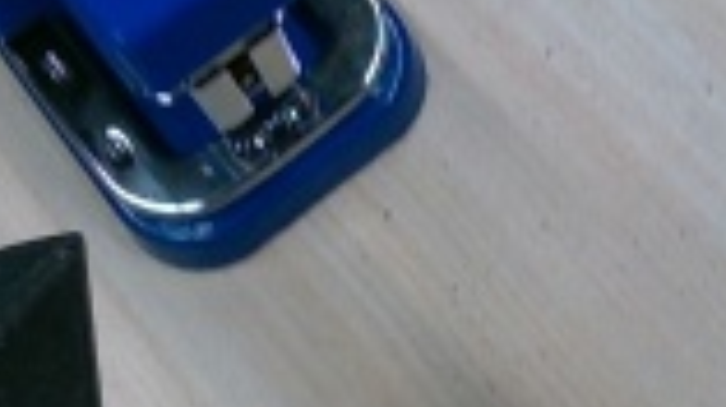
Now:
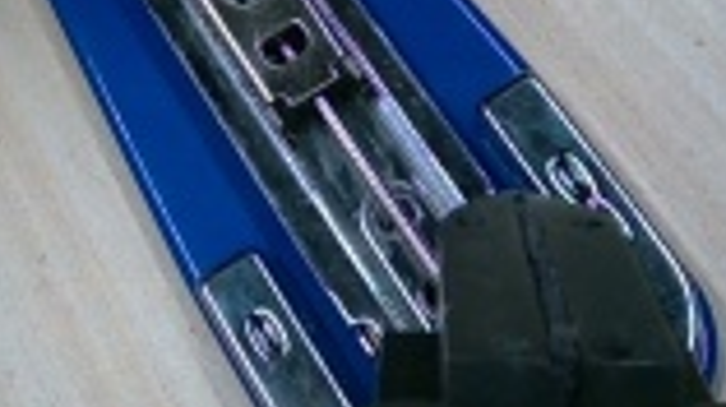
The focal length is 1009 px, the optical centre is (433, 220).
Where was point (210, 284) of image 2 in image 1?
[15, 48]
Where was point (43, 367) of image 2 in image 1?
out of view
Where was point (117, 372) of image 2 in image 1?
out of view
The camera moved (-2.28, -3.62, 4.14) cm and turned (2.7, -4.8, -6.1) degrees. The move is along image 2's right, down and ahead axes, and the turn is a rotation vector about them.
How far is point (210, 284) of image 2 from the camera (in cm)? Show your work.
In image 1: (15, 48)
Lens distortion: small
Without the rotation = (15, 48) rotated by (-2.7, 4.8, 6.1) degrees = (131, 64)
Shift in y = 64 - 284 = -220 px
Pixels from centre = 64 - 220 = -156 px
Depth = (focal length * move down - pixels from centre * move ahead) / shift = (1009 * (-3.62) - (-156) * 4.14) / (-220) = (-3652.58 - (-645.84)) / (-220) = -3006.74 / (-220) = 13.7 cm
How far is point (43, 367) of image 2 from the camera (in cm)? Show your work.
In image 1: out of view, so can't triangulate
Estimated depth: about 14.5 cm
